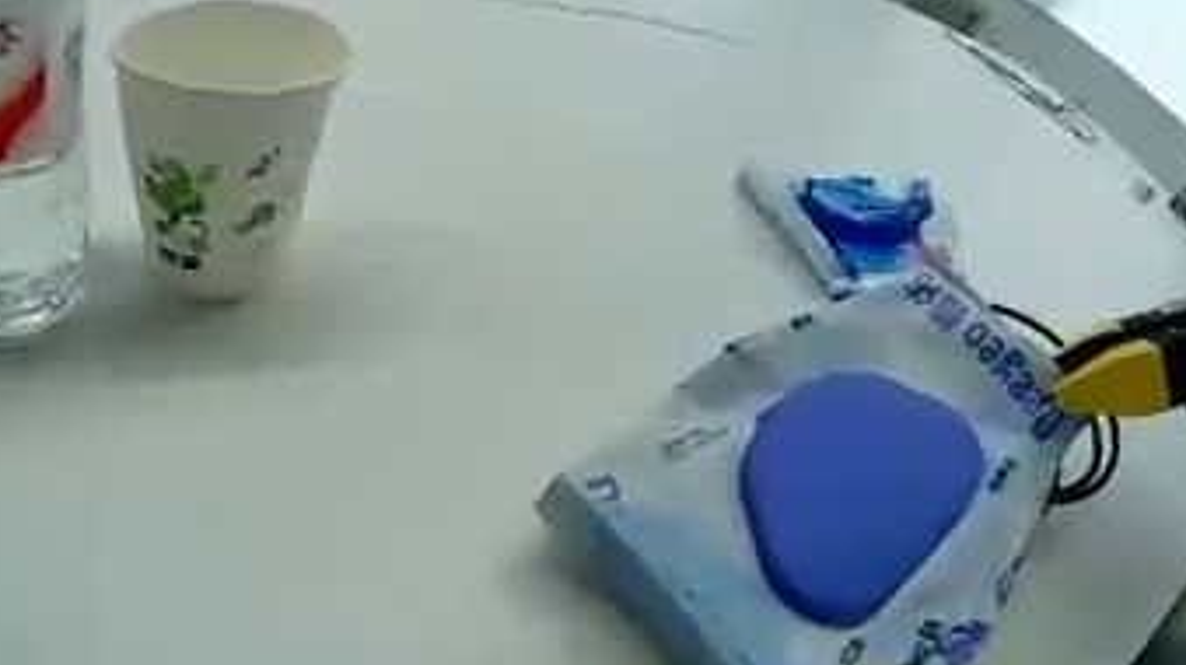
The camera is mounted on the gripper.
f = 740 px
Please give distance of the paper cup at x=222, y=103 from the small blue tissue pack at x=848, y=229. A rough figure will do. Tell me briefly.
roughly 307 mm
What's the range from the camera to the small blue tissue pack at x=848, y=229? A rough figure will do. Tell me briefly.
Close to 378 mm.
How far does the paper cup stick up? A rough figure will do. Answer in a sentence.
I'd say 80 mm.
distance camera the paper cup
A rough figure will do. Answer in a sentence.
The paper cup sits about 154 mm away.
